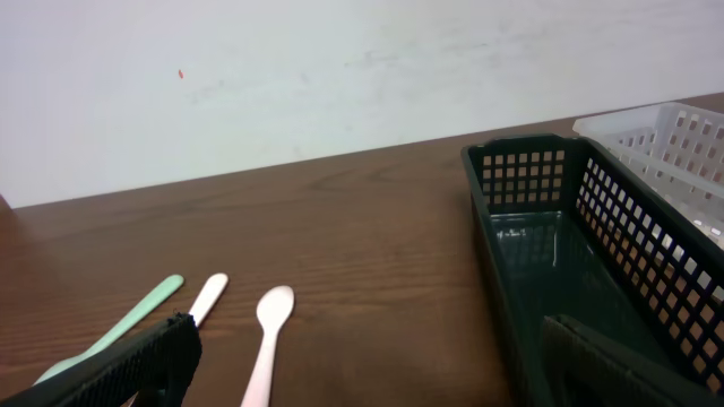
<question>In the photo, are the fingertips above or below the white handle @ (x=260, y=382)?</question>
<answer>The fingertips appear above the white handle @ (x=260, y=382) in the photo.</answer>
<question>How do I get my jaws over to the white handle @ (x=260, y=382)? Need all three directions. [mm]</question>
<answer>That's 77 mm to the left, 168 mm down and 116 mm forward.</answer>
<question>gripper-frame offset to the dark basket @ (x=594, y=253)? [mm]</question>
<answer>The TCP reaches the dark basket @ (x=594, y=253) after a tool-frame translation of 213 mm to the right, 117 mm down and 212 mm forward.</answer>
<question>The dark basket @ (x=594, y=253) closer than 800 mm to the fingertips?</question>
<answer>Yes</answer>
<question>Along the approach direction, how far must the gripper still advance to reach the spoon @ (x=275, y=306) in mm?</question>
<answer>Estimated 188 mm.</answer>
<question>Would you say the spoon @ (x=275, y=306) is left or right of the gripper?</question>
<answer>Easy: left.</answer>
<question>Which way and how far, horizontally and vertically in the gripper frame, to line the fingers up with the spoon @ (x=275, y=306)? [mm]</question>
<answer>The alignment correction needed for the spoon @ (x=275, y=306) in the gripper frame is 80 mm to the left and 159 mm down.</answer>
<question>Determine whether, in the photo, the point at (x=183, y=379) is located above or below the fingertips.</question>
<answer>In the photo, the point at (x=183, y=379) is below the fingertips.</answer>
